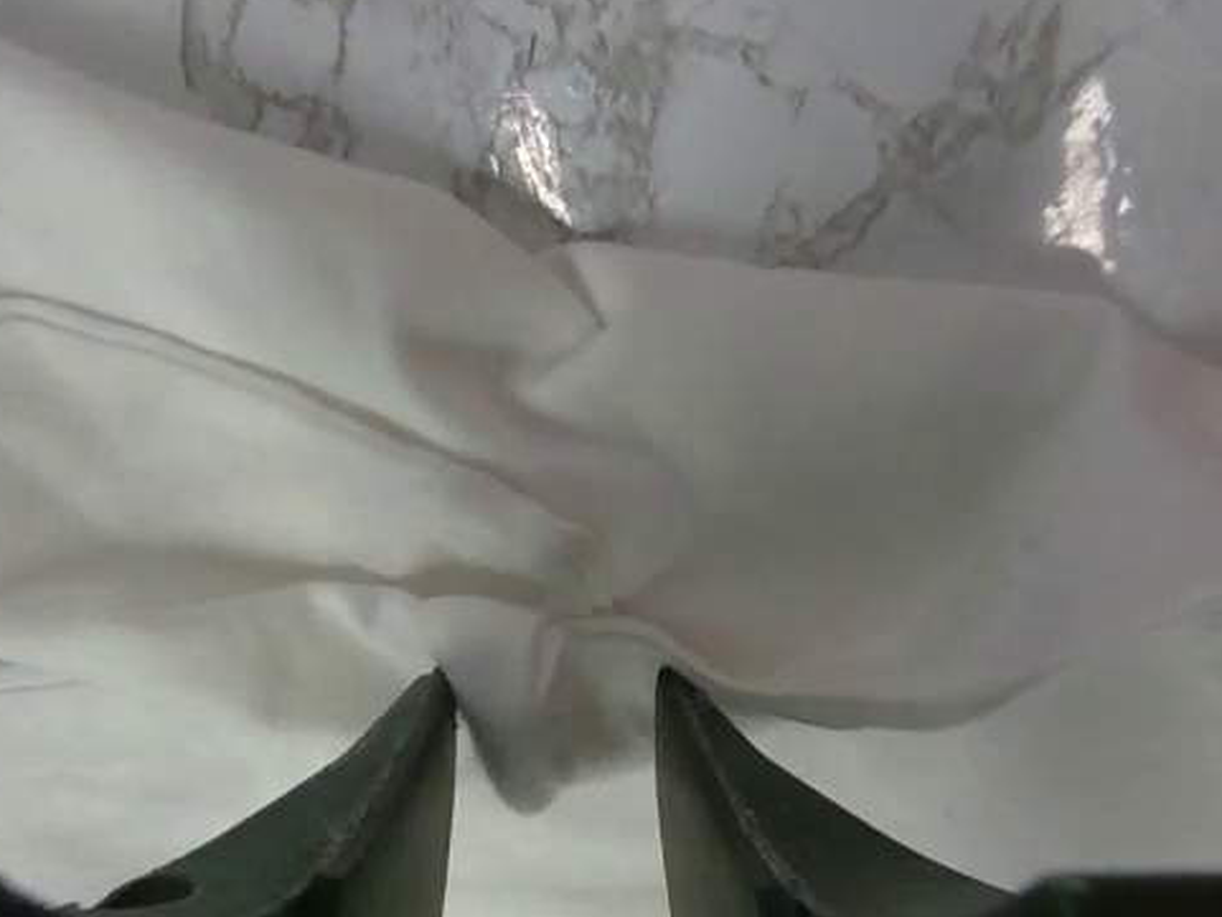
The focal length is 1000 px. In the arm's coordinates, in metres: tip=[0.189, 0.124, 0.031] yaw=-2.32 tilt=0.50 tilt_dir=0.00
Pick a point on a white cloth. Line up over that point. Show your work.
White cloth: at (179, 433)
Going straight down, the gripper lands at: (556, 690)
Error right in the picture ≈ -0.066 m
Error up in the picture ≈ 0.030 m
Picture right, in the arm's axes = (cos(yaw), sin(yaw)) = (cos(-2.32), sin(-2.32)) = (-0.681, -0.732)
Picture up, in the arm's axes = (-sin(yaw), cos(yaw)) = (0.732, -0.681)
Move = error right * picture right + error up * picture up = -0.066 * (-0.681, -0.732) + 0.030 * (0.732, -0.681) = (0.067, 0.028) m
Goal = tip + move = (0.189, 0.124) + (0.067, 0.028) = (0.256, 0.152) m
Length of the move = sqrt(0.067^2 + 0.028^2) = 0.073 m
Lined up already (within 0.02 m)? 0.073 >= 0.02, so no
